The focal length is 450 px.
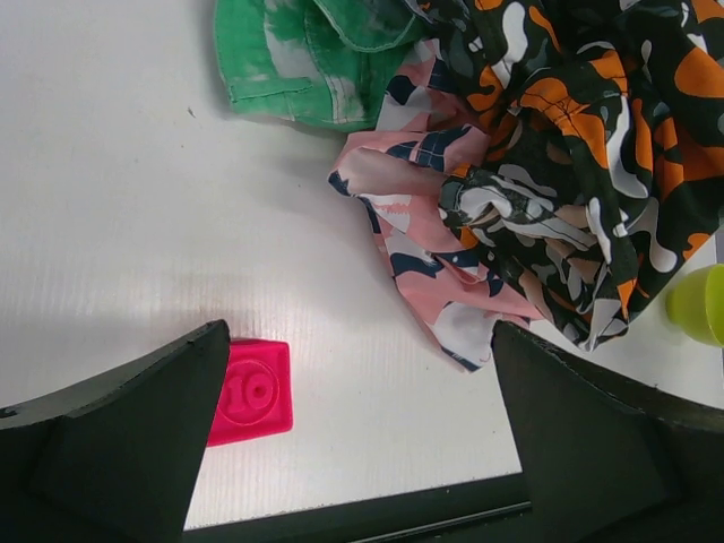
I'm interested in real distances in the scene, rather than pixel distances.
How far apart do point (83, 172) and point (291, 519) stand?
265 mm

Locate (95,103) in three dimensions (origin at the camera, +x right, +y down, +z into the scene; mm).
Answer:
(-163, -106, 266)

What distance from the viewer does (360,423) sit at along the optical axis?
0.343 meters

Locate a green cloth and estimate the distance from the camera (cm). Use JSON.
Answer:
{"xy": [300, 57], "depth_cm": 30.7}

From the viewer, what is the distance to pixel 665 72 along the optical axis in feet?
0.697

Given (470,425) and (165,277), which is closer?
(165,277)

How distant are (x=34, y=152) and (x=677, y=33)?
0.339 m

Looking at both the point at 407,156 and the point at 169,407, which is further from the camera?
the point at 407,156

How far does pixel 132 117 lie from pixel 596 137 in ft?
0.869

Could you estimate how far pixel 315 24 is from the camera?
12.28 inches

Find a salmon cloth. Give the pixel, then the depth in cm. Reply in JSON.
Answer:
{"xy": [419, 226], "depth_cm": 28.9}

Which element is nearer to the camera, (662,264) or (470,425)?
(662,264)

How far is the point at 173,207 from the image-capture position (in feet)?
0.934

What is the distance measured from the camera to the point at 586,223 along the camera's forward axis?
0.218 meters

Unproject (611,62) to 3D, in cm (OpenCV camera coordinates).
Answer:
(11.9, -10.4, 21.2)

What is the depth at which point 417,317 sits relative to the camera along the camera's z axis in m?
0.378

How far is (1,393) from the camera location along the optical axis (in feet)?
0.769

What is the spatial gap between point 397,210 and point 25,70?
229 mm

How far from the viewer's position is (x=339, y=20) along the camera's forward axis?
11.41 inches
